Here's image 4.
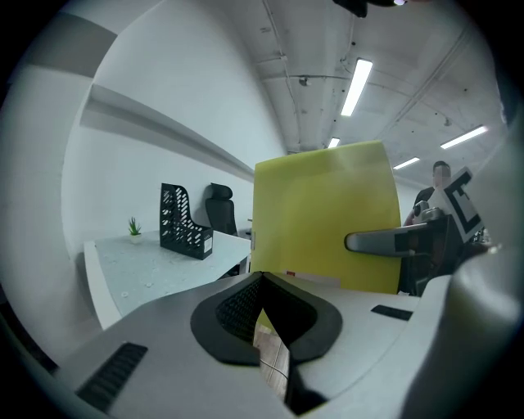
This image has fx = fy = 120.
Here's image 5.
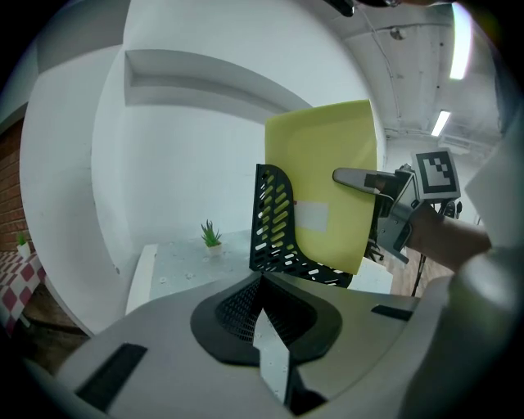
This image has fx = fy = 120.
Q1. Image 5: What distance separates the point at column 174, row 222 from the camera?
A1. Approx. 48 cm

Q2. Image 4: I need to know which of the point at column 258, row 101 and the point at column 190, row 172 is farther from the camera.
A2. The point at column 258, row 101

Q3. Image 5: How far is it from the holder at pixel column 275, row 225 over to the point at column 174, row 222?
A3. Approx. 46 cm

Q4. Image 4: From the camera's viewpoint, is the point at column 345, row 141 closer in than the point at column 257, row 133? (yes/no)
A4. No

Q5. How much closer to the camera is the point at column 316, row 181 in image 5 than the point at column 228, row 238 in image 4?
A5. 59 cm

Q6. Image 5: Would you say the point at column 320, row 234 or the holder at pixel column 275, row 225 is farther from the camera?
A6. The holder at pixel column 275, row 225

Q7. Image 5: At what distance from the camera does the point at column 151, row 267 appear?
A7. Approx. 29 cm

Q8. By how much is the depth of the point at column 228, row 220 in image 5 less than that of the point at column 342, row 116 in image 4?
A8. 161 cm

